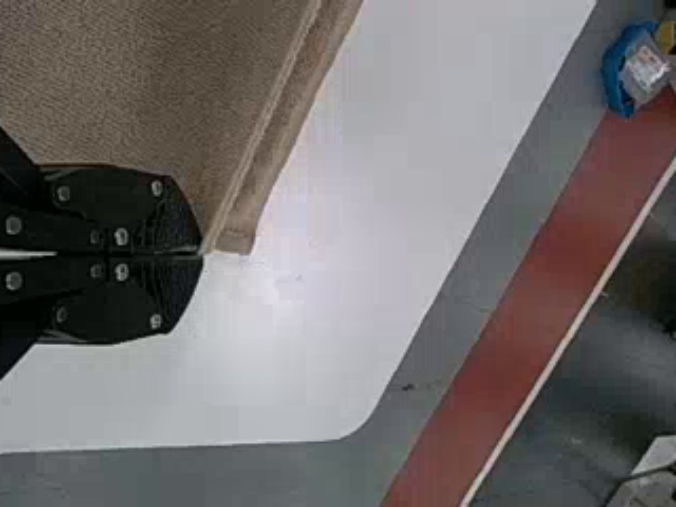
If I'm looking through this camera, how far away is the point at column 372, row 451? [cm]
202.2 cm from the camera.
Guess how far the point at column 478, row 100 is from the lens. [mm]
367 mm, roughly.
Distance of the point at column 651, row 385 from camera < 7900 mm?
Yes.
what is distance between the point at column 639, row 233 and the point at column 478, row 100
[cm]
They're about 275.5 cm apart.
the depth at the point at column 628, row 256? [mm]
2638 mm from the camera.
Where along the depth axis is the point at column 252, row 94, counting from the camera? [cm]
Roughly 23.4 cm from the viewpoint.
